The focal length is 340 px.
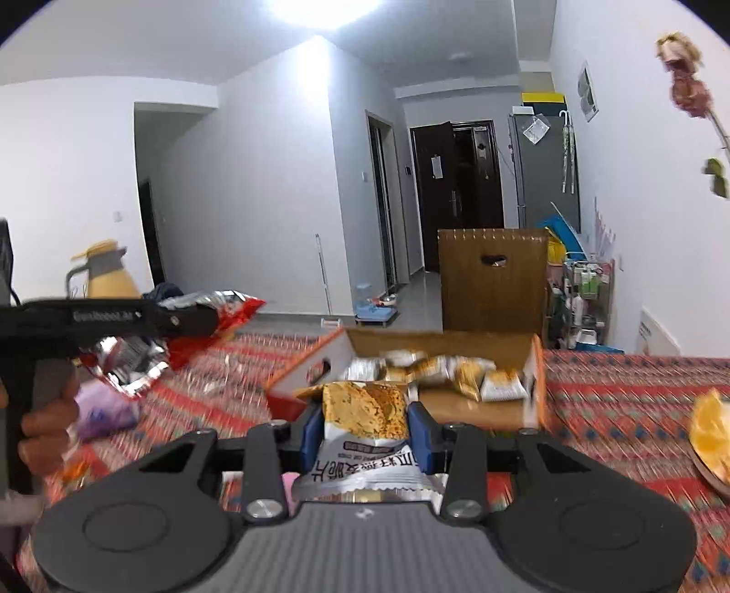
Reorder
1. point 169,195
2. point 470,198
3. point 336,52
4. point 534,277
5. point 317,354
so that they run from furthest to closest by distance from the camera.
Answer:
point 470,198, point 169,195, point 336,52, point 534,277, point 317,354

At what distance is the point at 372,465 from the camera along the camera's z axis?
113 mm

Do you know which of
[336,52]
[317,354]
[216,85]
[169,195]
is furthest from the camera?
[169,195]

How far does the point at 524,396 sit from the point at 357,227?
288.0 centimetres

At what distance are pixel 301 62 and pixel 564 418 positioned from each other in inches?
131.17

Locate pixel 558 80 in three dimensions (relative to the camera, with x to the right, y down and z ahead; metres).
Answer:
(1.784, -2.322, 2.129)

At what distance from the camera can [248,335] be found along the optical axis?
83.7 centimetres

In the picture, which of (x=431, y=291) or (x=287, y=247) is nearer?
(x=287, y=247)

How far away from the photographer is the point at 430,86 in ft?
11.949

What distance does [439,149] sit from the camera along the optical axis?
4025mm

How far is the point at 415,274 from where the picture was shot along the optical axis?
4.738 m

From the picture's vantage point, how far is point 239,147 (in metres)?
2.905

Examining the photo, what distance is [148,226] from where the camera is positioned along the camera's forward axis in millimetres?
3932

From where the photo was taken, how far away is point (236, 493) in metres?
0.326

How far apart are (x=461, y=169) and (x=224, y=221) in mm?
3101

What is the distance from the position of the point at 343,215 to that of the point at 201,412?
2.592 metres

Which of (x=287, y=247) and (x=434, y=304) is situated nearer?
(x=287, y=247)

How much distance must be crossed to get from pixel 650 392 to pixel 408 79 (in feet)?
15.048

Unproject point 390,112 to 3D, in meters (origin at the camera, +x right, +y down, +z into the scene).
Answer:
(0.306, -2.801, 3.732)

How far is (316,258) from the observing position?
9.911ft

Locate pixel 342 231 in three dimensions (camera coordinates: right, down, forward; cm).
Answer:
(-20.7, -84.2, 282.4)

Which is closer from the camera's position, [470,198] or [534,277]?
[534,277]

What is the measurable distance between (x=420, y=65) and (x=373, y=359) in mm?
4096
